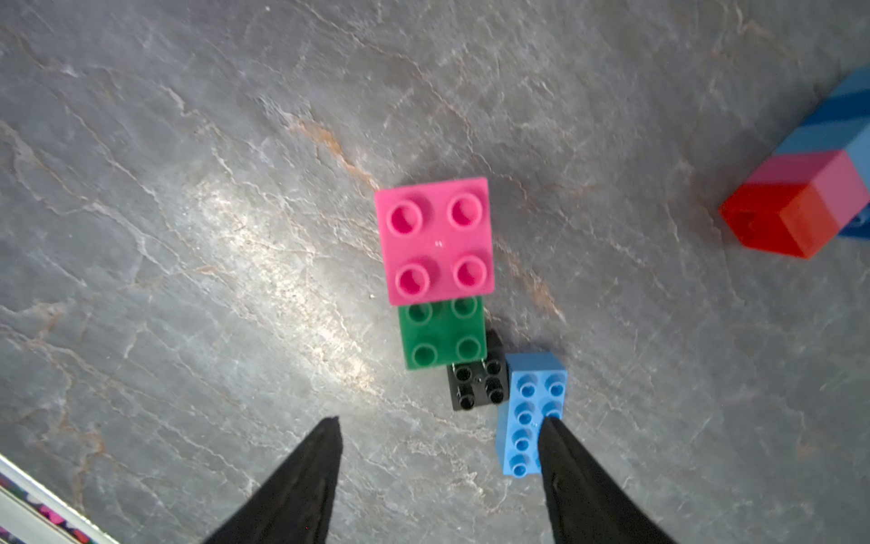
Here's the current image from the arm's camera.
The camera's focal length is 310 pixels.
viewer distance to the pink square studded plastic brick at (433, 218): 3 inches
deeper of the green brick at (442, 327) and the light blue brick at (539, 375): The light blue brick
